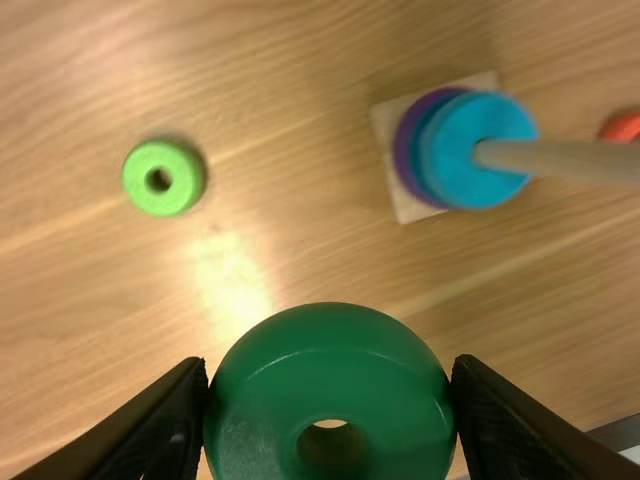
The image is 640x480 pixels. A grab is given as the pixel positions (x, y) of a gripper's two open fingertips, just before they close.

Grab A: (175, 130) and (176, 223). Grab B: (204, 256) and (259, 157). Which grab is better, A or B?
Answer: A

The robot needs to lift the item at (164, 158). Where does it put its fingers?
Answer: [[147, 126], [187, 226]]

